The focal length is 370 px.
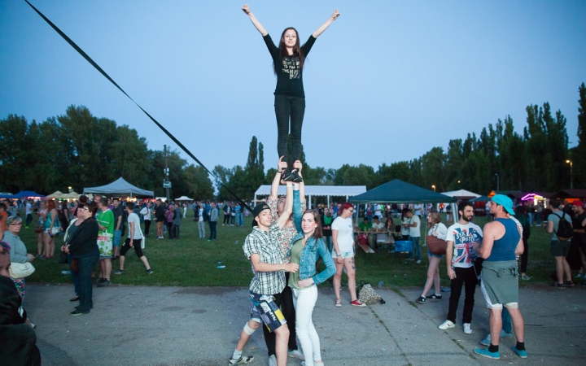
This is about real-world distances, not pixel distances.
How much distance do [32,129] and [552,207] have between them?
61.7 metres

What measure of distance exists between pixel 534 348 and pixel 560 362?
0.46 m

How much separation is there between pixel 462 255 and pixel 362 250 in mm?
8841

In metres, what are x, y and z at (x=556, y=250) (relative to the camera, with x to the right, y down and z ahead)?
(5.97, 1.52, 8.36)

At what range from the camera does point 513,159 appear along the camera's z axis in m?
52.9

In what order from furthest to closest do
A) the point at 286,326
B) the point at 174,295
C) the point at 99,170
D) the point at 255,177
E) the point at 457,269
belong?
the point at 255,177 → the point at 99,170 → the point at 174,295 → the point at 457,269 → the point at 286,326

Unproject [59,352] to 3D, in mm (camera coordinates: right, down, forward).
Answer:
(-2931, 2133, 4637)

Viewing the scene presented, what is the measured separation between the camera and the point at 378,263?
12000 millimetres

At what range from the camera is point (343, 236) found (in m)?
7.12

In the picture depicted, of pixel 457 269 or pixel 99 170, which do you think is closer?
pixel 457 269

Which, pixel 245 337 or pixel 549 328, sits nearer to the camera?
pixel 245 337

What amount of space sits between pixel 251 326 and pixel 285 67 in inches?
110

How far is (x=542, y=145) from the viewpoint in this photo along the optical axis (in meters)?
48.2

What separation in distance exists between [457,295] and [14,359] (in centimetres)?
551

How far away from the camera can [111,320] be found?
5.95 m

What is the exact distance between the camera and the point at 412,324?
5852mm

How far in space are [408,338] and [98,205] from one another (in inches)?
267

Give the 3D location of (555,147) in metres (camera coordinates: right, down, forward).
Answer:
(33.62, -4.54, 47.25)

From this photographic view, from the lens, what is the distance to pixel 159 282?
8.85 meters

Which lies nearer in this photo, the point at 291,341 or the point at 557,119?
the point at 291,341

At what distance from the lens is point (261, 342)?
518cm

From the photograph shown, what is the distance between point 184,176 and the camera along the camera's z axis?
67.1 metres

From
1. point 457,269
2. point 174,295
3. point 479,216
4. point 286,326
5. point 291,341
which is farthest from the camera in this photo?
point 479,216
